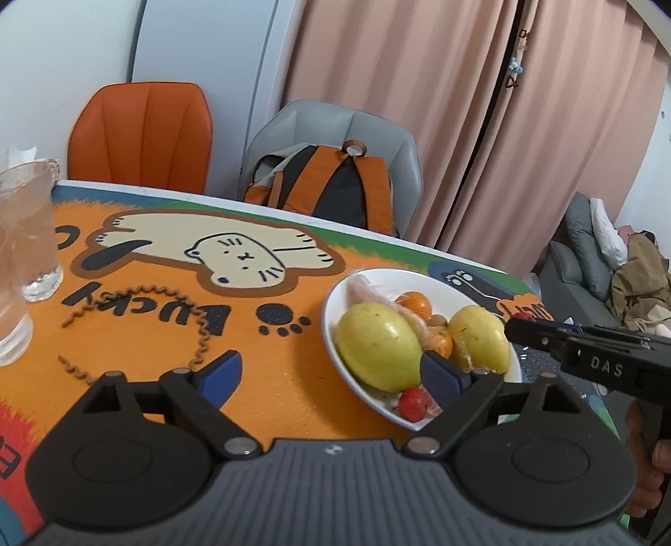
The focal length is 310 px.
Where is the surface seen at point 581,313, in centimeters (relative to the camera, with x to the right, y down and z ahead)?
(142.6, 19.3, 135.7)

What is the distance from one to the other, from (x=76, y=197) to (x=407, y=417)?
569 millimetres

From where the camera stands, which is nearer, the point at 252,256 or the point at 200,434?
the point at 200,434

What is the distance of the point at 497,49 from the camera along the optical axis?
104.9 centimetres

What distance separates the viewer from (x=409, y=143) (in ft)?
2.570

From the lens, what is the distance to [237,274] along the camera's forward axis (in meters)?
0.339

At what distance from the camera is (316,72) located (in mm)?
1214

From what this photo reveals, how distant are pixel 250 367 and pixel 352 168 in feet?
2.022

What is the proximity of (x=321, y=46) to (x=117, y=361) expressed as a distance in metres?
1.470

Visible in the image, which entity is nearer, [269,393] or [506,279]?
[269,393]

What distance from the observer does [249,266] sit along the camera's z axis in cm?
35.4

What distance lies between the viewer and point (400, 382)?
226 mm

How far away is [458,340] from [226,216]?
1.164 ft

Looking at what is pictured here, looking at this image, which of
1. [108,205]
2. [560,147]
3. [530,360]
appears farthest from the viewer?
[560,147]

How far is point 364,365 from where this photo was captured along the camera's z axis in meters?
0.222

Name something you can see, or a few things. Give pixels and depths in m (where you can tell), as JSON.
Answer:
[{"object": "bowl", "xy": [338, 312]}, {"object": "cartoon-cat table mat", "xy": [235, 251], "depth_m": 0.371}]

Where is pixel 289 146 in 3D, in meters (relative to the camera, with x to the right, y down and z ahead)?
(-0.113, -0.356, 0.778)

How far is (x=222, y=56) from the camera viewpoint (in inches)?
30.54
